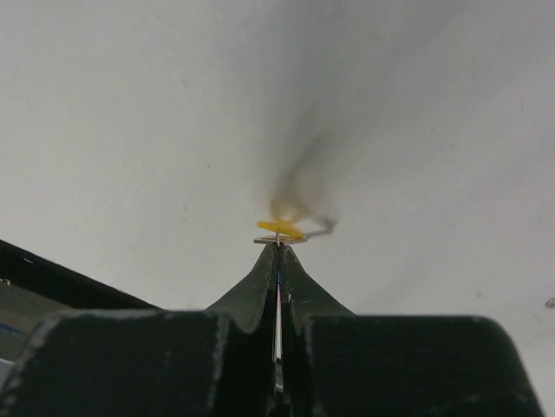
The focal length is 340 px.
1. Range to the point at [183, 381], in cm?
3.0 cm
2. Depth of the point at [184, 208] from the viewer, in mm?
198 mm
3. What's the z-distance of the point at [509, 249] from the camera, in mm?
217 mm
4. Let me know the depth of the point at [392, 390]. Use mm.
30 mm
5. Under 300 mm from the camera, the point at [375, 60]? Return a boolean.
true
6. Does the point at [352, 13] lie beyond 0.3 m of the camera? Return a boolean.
false
